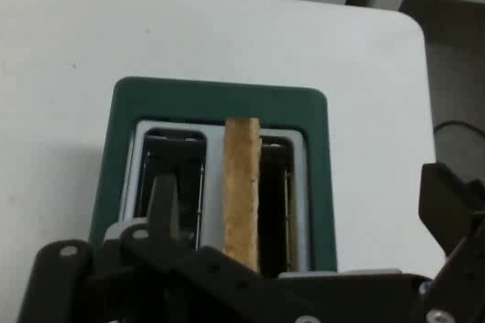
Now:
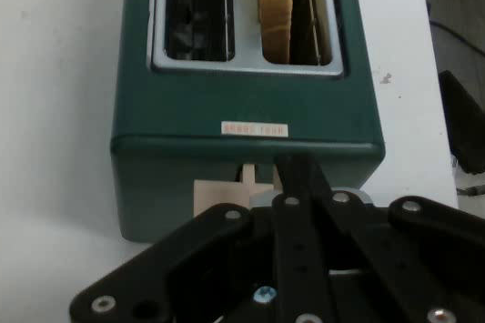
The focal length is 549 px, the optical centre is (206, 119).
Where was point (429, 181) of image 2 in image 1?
out of view
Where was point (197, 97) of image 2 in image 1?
out of view
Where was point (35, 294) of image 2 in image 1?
out of view
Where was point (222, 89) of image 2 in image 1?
out of view
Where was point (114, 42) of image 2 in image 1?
hidden
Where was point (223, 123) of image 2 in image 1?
out of view
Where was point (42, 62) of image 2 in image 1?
[25, 249]
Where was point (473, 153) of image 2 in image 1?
out of view
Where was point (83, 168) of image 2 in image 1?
out of view
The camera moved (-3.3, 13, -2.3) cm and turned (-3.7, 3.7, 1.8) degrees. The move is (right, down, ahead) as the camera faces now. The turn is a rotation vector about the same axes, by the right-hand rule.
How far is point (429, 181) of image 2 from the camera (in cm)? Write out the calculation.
In image 1: out of view, so can't triangulate
Estimated depth ~ 44.4 cm
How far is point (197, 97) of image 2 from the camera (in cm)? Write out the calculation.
In image 1: out of view, so can't triangulate
Estimated depth ~ 26.6 cm
